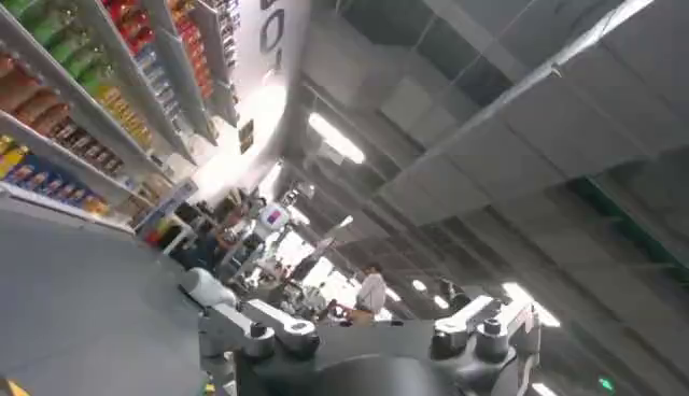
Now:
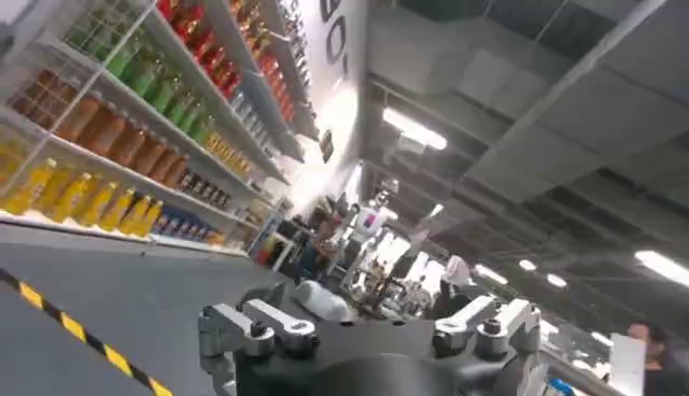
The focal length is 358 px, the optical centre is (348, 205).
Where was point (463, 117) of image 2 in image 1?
[383, 137]
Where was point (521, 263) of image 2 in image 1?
[414, 282]
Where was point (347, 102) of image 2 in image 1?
[275, 97]
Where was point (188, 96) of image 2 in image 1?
[83, 36]
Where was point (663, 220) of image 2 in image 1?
[528, 259]
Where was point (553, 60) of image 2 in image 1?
[464, 103]
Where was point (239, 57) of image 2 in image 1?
[155, 12]
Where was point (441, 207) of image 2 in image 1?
[351, 219]
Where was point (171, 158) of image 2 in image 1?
[49, 101]
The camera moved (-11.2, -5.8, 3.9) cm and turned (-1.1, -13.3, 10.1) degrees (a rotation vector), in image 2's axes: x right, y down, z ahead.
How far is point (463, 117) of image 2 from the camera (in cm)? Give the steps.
Match in image 1: (383, 137)
Lens distortion: small
With the camera's turn undone = (383, 137) rotated by (1.1, 13.3, -10.1) degrees = (456, 114)
Disparity in x = 456 - 463 = -7 px, too small to triangulate
Estimated depth ≈ 574.5 cm
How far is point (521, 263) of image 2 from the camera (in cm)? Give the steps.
Match in image 1: (414, 282)
Lens distortion: small
With the camera's turn undone = (414, 282) rotated by (1.1, 13.3, -10.1) degrees = (518, 259)
Disparity in y = 259 - 263 = -4 px, too small to triangulate
Estimated depth ≈ 812.5 cm
